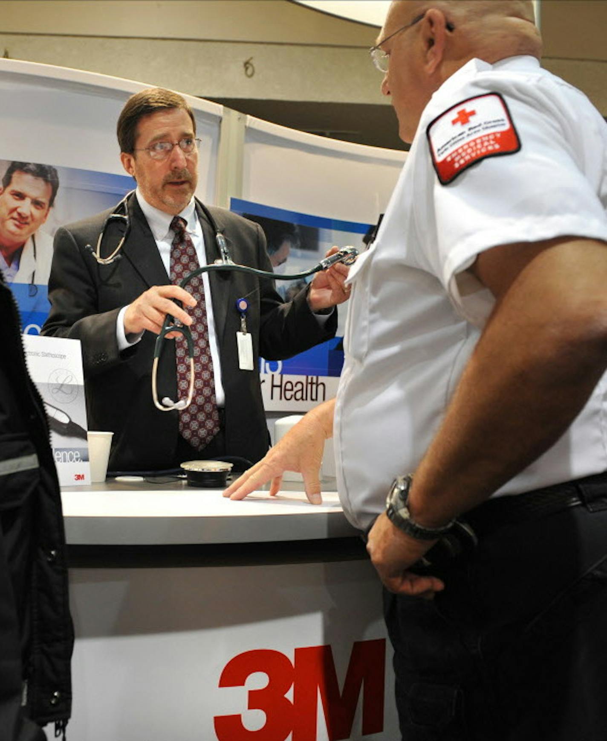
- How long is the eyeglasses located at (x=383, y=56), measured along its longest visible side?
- 0.4 feet
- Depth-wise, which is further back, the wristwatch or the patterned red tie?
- the patterned red tie
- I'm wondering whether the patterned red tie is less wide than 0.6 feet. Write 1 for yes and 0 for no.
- 1
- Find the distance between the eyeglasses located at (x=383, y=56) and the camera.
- 5.7 feet
